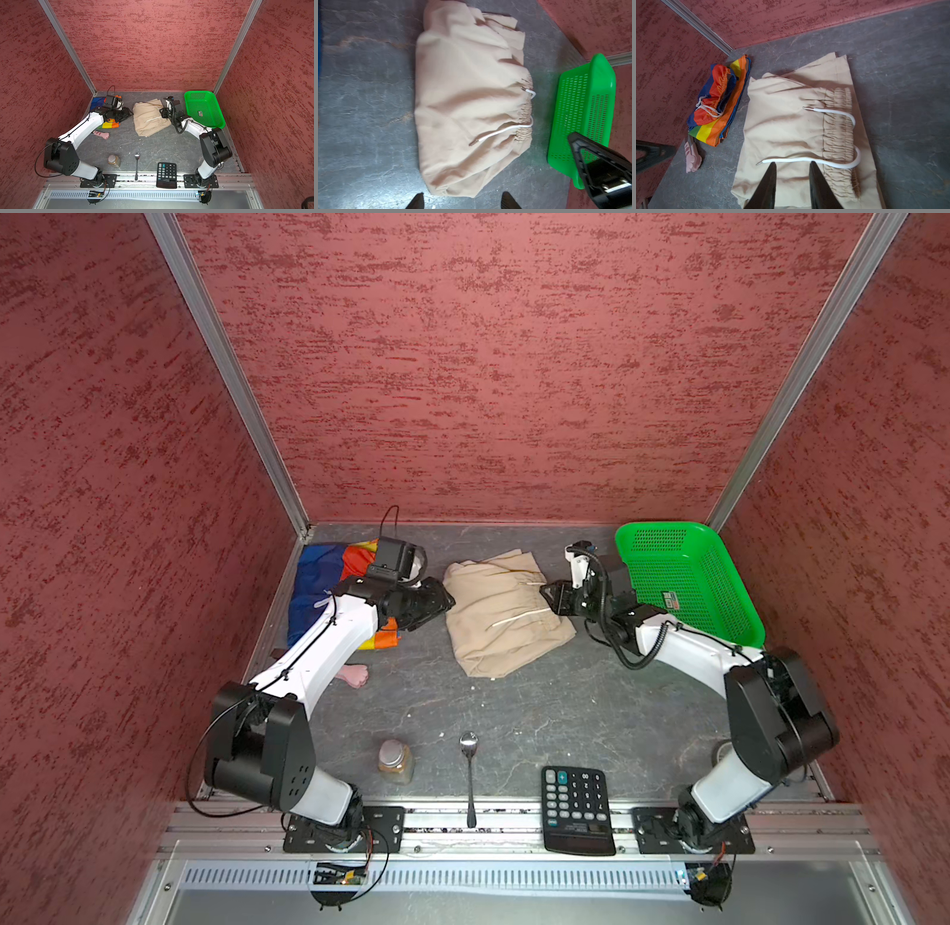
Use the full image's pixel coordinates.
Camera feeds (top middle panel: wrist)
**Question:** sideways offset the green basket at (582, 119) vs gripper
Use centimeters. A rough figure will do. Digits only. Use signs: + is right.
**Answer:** 34

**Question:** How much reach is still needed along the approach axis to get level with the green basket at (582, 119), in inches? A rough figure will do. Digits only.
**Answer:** 11

